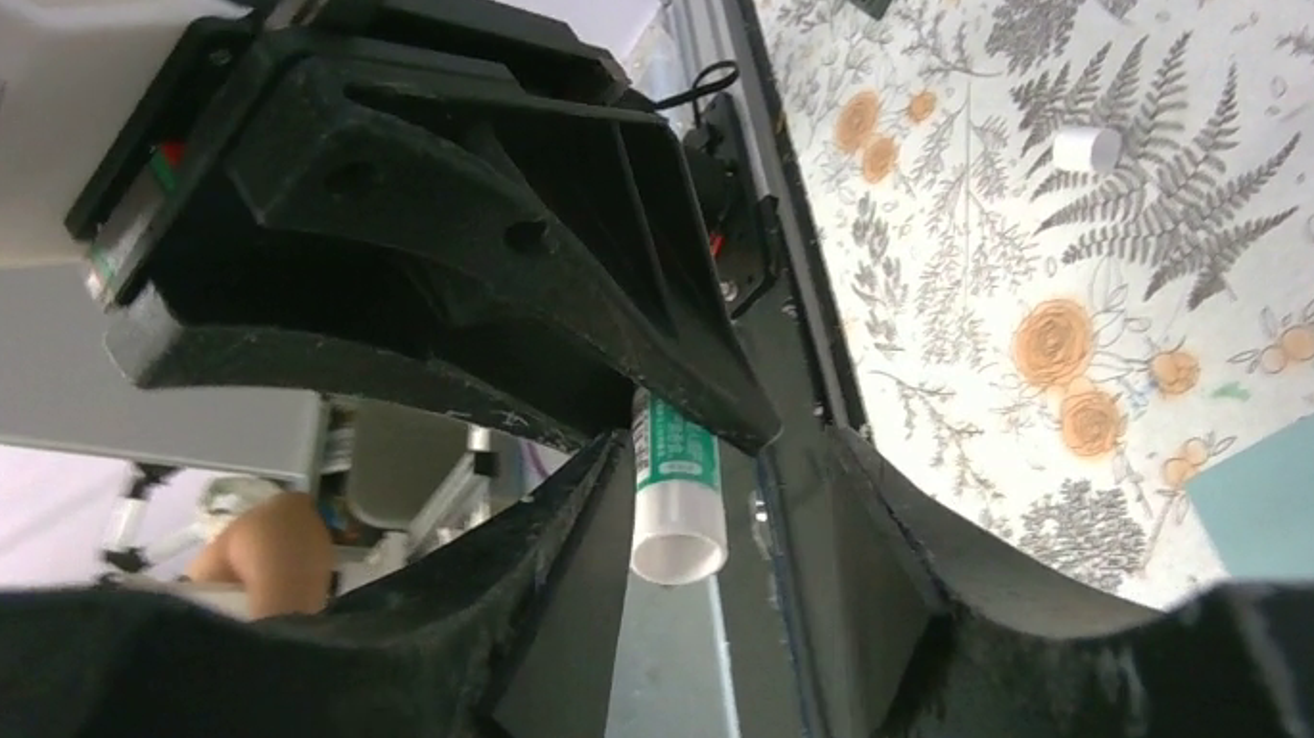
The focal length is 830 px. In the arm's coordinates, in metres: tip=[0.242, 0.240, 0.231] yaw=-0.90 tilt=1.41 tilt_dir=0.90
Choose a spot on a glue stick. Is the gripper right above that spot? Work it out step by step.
Glue stick: pixel (676, 551)
Spot straight below the gripper: (1300, 557)
Gap right in the image ≈ -0.024 m
Gap up in the image ≈ -0.016 m
Image right, in the arm's axes = (cos(yaw), sin(yaw)) = (cos(-0.90), sin(-0.90)) = (0.622, -0.783)
Image up, in the arm's axes = (-sin(yaw), cos(yaw)) = (0.783, 0.622)
Move = gap right × image right + gap up × image up = -0.024 × (0.622, -0.783) + (-0.016) × (0.783, 0.622) = (-0.027, 0.009) m
New position = tip + move = (0.242, 0.240) + (-0.027, 0.009) = (0.215, 0.249) m
Distance to move = √((-0.027)² + 0.009²) = 0.028 m
Lined up (within 0.02 m)? 0.028 ≥ 0.02, so no
